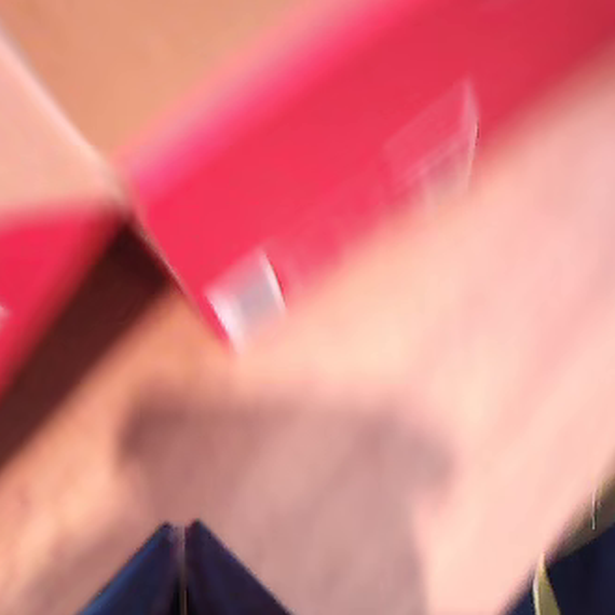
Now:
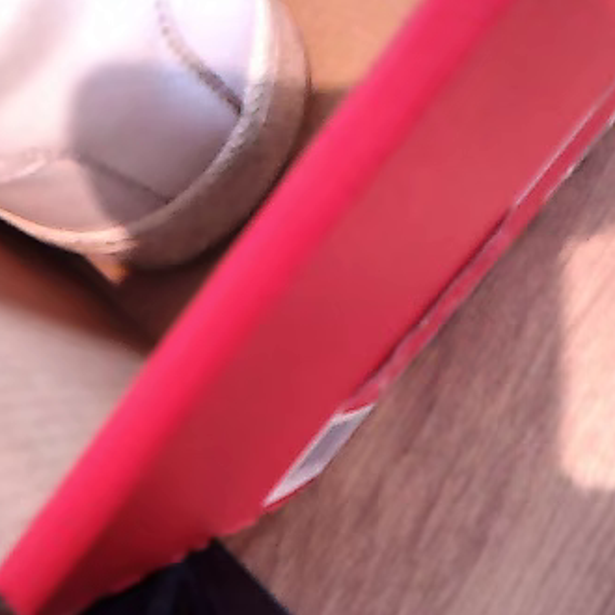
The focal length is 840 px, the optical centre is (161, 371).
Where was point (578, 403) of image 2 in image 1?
[364, 322]
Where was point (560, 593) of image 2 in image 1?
[332, 437]
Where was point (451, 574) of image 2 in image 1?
[268, 420]
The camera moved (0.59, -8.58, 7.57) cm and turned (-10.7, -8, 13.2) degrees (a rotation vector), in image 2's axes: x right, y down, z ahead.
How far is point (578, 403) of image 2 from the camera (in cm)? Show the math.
In image 1: (364, 322)
Lens distortion: small
Without the rotation = (364, 322) rotated by (10.7, 8, -13.2) degrees = (465, 92)
Parallax in y = 92 − 403 = -311 px
Pixels from centre = 92 − 371 = -279 px
Depth = (focal length × move down − pixels from centre × move ahead) ÷ parallax = (840 × (-8.58) − (-279) × 7.57) ÷ (-311) = (-7207.2 − (-2112.03)) ÷ (-311) = -5095.17 ÷ (-311) = 16.4 cm
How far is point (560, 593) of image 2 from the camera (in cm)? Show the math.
In image 1: (332, 437)
Lens distortion: small
Without the rotation = (332, 437) rotated by (10.7, 8, -13.2) degrees = (452, 223)
Parallax in y = 223 − 593 = -370 px
Pixels from centre = 223 − 371 = -148 px
Depth = (focal length × move down − pixels from centre × move ahead) ÷ parallax = (840 × (-8.58) − (-148) × 7.57) ÷ (-370) = (-7207.2 − (-1120.36)) ÷ (-370) = -6086.84 ÷ (-370) = 16.5 cm
